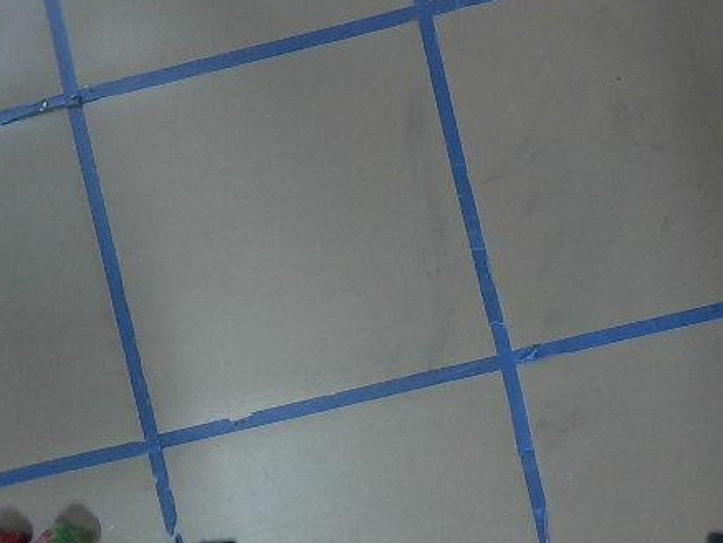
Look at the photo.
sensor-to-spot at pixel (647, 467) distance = 0.498m.
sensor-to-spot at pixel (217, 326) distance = 0.522m.
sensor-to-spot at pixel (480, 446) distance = 0.507m.
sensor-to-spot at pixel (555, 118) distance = 0.500m.
